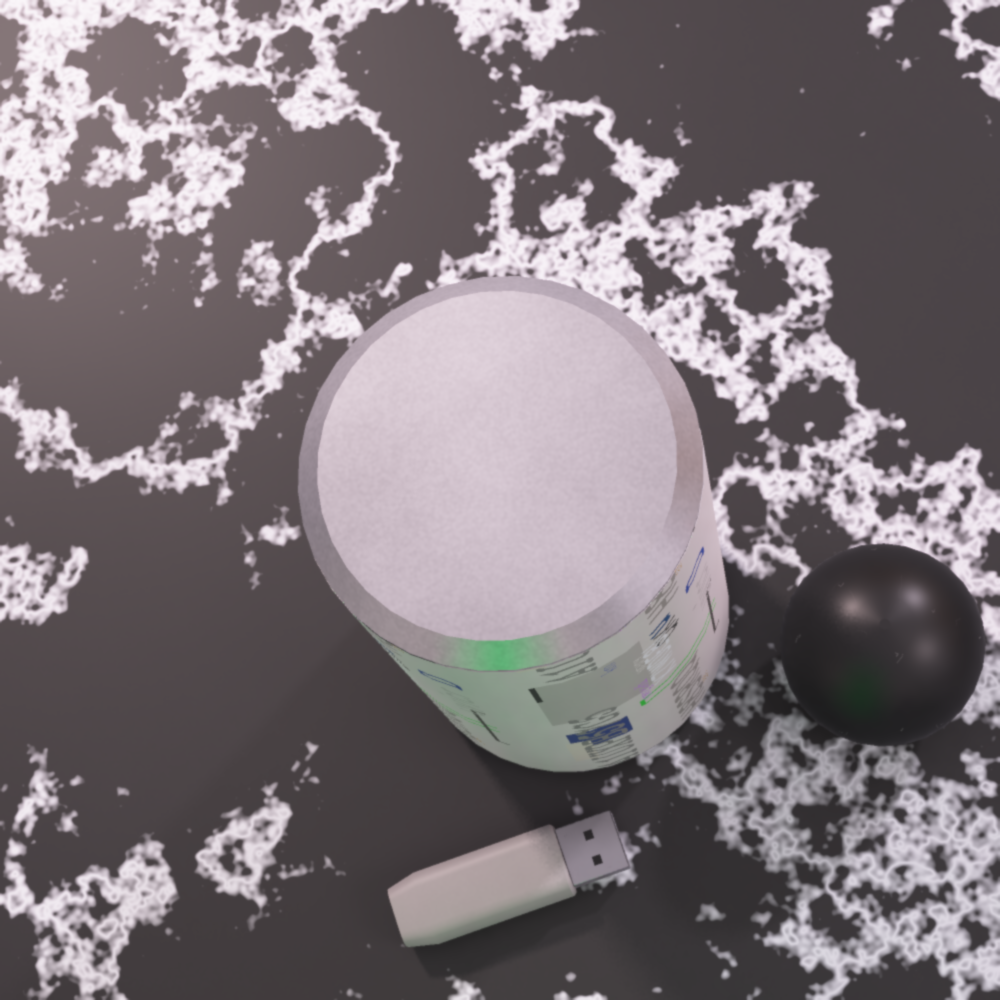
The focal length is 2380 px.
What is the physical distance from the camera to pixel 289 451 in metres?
0.514

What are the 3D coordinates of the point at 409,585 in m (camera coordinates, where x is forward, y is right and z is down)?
(0.376, -0.014, 0.014)

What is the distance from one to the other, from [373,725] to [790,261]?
133 millimetres

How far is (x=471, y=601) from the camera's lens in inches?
14.74

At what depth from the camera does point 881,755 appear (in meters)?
0.482

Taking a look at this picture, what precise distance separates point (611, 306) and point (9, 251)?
0.196m

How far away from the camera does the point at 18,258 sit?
53.4cm

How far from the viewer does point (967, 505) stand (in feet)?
1.615

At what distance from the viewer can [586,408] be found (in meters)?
0.380

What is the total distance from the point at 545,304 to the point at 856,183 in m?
0.150

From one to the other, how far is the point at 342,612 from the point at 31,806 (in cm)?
7.7

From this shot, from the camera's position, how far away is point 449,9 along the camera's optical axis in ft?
1.757

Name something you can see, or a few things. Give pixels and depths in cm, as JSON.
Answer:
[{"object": "ball", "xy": [882, 644], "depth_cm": 44.7}]

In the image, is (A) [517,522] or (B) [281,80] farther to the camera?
(B) [281,80]

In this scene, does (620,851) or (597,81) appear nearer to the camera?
(620,851)

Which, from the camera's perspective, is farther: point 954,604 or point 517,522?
point 954,604

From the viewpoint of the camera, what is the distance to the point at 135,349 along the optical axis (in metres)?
0.524

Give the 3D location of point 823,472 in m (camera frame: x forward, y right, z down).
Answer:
(0.498, 0.068, -0.006)
